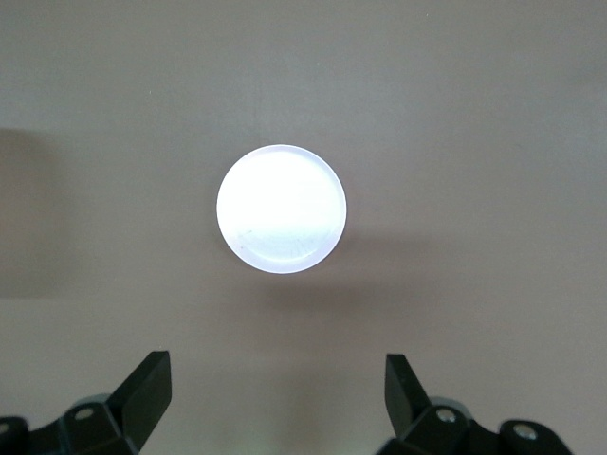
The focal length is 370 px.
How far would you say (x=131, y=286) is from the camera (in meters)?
0.57

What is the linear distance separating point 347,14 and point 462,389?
23.00 inches

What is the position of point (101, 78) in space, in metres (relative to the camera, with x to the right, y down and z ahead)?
(-0.290, -0.214, 0.515)

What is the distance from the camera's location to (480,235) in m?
0.54

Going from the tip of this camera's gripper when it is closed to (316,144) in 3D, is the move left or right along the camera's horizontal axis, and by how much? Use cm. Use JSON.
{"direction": "right", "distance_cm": 2.6}

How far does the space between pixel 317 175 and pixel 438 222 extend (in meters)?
0.19

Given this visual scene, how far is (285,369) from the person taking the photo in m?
0.58

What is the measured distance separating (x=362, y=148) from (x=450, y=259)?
21.1cm

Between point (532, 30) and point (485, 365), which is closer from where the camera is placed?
point (532, 30)

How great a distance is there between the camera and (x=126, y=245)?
21.86 inches

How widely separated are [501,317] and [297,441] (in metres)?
0.38

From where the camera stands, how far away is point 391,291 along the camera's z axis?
556 millimetres

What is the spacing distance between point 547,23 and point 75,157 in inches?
27.05

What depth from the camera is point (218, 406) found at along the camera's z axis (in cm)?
59.7

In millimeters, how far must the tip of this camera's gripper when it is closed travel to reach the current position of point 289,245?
382

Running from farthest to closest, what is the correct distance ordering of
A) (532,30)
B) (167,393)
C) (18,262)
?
(18,262) > (532,30) > (167,393)

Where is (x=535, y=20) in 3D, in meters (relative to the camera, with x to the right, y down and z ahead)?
(0.308, -0.281, 0.488)

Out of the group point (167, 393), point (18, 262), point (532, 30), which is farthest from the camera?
point (18, 262)

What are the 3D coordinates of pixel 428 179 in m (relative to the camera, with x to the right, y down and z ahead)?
(0.176, -0.071, 0.527)

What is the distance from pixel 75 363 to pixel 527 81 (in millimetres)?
806

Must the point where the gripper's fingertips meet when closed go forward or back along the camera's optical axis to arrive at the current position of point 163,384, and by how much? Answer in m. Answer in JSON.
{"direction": "back", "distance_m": 0.019}

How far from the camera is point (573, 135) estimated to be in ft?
1.68

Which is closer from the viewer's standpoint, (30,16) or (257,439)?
(30,16)

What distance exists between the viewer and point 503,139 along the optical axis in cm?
51.5

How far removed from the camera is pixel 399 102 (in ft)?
1.68

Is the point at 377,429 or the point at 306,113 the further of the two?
the point at 377,429

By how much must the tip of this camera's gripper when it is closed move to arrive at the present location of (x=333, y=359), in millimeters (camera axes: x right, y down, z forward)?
(54, 146, 414)
